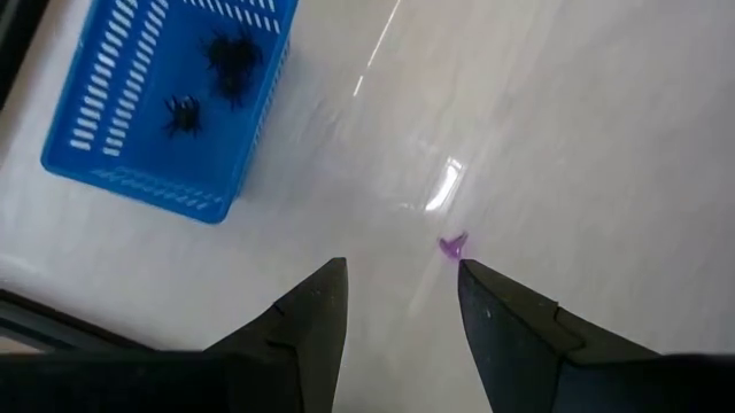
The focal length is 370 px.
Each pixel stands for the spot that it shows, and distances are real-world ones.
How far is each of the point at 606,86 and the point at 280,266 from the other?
290 mm

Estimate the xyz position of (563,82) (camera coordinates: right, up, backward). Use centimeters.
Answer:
(15.0, 10.0, -28.8)

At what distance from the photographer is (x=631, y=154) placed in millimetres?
291

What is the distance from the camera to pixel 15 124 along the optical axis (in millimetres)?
272

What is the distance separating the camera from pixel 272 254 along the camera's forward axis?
11.11 inches

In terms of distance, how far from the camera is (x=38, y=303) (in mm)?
275

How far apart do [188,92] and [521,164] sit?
25.7 cm

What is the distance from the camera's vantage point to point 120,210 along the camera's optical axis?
277 mm

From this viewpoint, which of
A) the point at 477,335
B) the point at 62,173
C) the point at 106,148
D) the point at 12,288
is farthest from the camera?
the point at 12,288

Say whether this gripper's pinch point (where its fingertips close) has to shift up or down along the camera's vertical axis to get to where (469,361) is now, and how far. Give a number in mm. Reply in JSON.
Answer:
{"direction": "down", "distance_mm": 100}

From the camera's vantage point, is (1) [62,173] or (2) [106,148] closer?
(1) [62,173]

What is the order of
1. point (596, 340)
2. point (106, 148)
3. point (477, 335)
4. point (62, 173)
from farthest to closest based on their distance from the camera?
point (106, 148) > point (62, 173) > point (477, 335) > point (596, 340)

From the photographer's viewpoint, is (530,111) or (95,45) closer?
(95,45)

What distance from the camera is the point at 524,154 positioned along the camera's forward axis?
28.8cm

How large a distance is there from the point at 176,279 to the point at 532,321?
10.92 inches

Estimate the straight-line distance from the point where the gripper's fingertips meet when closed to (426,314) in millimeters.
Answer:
192

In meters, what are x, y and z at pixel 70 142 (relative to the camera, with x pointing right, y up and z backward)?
(-0.187, 0.042, -0.229)

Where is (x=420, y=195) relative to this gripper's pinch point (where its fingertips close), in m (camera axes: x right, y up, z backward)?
(0.028, 0.030, -0.176)

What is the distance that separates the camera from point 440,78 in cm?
28.4

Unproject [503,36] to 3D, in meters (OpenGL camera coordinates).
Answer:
(0.103, 0.134, -0.285)

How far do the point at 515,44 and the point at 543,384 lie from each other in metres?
0.285

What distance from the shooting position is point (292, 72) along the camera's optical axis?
0.918ft

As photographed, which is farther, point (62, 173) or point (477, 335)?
point (62, 173)

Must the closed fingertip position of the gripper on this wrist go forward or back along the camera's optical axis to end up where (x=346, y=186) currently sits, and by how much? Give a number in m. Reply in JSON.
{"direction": "forward", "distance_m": 0.174}

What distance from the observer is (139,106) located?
0.267 metres

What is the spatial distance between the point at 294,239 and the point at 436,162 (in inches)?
4.86

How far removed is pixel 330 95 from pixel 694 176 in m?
0.296
